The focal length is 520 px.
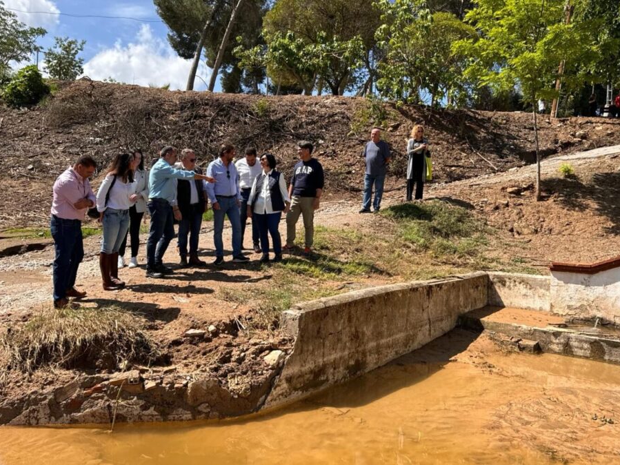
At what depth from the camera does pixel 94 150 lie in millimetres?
15672

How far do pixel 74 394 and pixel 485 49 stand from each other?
408 inches

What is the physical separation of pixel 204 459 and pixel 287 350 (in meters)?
1.39

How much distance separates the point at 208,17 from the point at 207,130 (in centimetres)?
1225

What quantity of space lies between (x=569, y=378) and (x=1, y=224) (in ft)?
36.1

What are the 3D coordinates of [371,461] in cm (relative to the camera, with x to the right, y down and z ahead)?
(49, 184, 417)

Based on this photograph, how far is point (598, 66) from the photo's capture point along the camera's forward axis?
15.1m

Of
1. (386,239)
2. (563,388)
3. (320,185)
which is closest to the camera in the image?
(563,388)

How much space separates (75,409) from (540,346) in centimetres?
567

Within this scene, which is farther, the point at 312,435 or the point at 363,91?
the point at 363,91

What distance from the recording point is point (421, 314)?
7019 mm

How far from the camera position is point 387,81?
1710 centimetres

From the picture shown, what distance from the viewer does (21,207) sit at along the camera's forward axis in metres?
12.4

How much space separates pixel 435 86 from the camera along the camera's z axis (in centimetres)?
1674

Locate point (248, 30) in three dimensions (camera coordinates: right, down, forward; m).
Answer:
(-3.42, -11.26, 28.80)

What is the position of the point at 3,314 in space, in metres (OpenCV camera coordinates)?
(-2.96, 0.79, 4.95)

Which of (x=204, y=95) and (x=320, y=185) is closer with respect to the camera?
(x=320, y=185)

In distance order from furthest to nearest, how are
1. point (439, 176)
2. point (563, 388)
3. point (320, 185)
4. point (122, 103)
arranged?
point (122, 103), point (439, 176), point (320, 185), point (563, 388)

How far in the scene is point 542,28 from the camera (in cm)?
1093

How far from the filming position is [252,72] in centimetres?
3231

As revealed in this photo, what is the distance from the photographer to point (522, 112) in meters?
18.5

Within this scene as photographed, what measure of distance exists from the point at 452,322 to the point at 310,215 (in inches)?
104

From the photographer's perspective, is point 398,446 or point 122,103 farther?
point 122,103
